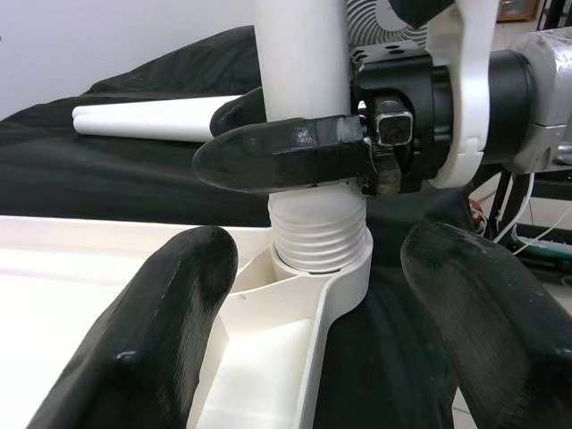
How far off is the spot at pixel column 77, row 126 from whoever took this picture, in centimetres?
~48.8 cm
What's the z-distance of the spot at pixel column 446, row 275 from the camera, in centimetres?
~7.8 cm
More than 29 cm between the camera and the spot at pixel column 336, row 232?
Nope
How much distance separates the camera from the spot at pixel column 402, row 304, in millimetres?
~218 mm
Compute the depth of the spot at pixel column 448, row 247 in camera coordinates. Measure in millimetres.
~80 mm
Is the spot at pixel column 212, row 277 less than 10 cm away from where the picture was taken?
Yep
